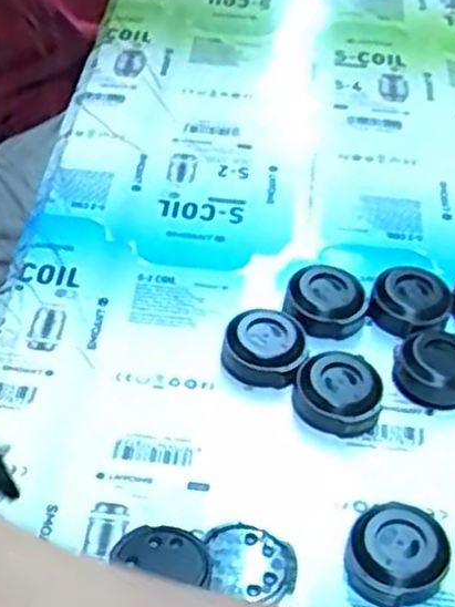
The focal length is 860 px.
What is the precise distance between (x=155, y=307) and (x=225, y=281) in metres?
0.03

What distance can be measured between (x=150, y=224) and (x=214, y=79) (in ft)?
0.39

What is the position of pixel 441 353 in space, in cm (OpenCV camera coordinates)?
(7.6, 1.8, 31.0)

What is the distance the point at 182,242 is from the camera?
0.36 metres

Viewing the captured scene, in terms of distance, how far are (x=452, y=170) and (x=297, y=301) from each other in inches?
5.10

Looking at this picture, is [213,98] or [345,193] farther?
[213,98]

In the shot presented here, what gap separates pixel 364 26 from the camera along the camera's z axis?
1.698ft

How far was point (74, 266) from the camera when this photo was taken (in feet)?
1.15

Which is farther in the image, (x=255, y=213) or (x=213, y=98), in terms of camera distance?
(x=213, y=98)

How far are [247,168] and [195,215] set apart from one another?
4.1cm

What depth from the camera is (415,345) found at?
309 millimetres

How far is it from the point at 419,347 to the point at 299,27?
0.27 meters

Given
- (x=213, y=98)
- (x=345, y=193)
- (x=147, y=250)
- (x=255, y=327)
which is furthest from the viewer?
(x=213, y=98)

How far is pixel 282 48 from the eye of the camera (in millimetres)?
496

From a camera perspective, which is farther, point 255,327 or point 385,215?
point 385,215

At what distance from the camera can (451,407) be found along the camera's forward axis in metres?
0.31

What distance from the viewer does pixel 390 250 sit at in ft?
1.21

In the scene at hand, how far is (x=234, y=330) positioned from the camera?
31.0cm

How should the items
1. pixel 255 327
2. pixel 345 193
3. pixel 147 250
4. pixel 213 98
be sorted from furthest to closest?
pixel 213 98 > pixel 345 193 > pixel 147 250 > pixel 255 327

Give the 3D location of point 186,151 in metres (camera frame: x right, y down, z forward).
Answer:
(-0.019, -0.070, 0.412)

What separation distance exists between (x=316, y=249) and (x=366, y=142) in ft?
0.27

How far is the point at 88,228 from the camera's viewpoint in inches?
14.48

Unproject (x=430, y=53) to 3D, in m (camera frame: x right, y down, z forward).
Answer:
(0.109, -0.134, 0.492)
